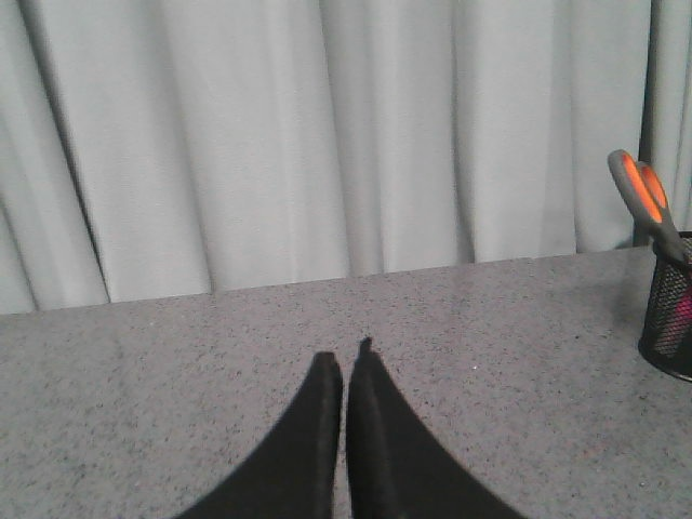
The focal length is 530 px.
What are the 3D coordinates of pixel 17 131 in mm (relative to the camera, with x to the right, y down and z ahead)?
(-305, -99, 499)

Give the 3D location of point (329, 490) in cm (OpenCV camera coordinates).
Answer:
(-0.2, 3.1, 6.6)

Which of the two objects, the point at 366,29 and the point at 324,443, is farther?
the point at 366,29

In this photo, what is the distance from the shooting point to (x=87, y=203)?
53.8 cm

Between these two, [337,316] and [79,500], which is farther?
[337,316]

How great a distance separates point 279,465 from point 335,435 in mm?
13

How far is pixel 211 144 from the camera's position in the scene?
0.57 metres

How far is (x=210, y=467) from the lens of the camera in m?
0.35

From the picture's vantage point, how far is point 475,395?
413 millimetres

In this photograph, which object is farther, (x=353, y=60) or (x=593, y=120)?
(x=593, y=120)

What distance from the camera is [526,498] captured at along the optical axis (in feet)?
1.05

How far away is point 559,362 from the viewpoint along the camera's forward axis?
447 millimetres

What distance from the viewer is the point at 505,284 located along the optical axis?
1.912 feet

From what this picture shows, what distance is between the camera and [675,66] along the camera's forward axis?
2.019 feet

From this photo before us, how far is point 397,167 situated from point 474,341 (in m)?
0.20

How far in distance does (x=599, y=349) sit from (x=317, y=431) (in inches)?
17.65

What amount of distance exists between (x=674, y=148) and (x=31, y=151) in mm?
705
